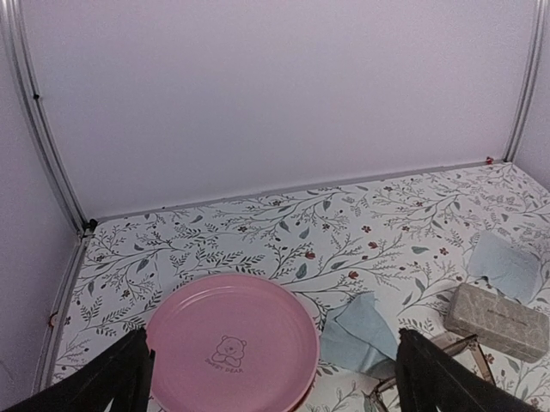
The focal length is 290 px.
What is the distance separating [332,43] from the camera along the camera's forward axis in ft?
1.516

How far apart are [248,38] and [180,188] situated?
314 millimetres

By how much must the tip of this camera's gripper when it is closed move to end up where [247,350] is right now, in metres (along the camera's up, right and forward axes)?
(-0.117, -0.028, 0.209)

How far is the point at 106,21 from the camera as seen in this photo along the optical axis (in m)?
0.357

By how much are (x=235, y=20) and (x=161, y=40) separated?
0.124 m

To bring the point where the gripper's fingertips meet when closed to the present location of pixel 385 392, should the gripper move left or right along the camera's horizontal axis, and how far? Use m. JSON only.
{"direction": "right", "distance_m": 0.126}

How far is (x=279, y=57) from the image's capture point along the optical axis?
462 millimetres

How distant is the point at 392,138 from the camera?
0.606 meters

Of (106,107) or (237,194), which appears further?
(237,194)

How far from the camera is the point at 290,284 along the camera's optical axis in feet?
1.313

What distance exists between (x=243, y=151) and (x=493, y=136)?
0.713m

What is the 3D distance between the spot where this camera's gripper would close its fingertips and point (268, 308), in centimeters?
26.0

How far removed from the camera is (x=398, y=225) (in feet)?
1.601

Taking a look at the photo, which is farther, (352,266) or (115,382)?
(352,266)

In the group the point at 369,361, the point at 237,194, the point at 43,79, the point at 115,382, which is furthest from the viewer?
the point at 237,194

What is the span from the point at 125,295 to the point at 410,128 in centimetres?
65.0

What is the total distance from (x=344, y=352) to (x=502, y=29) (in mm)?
793

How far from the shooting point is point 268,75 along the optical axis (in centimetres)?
47.8

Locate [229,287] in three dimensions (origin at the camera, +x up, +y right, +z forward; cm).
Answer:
(-11.0, -5.5, 36.0)

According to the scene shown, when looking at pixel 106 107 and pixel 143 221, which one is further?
pixel 143 221

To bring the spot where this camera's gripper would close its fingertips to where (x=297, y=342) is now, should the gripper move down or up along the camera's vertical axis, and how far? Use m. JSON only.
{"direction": "down", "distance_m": 0.107}

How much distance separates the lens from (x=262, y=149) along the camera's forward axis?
559mm

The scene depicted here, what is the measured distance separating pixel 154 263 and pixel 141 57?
0.339 meters

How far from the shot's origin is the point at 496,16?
46.0 cm

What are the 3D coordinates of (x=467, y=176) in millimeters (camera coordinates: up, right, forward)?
(63, 483, 617)

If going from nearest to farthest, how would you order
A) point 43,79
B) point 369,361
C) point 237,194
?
point 369,361 → point 43,79 → point 237,194

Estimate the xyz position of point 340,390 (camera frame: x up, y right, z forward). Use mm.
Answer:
(-209, 75, 272)
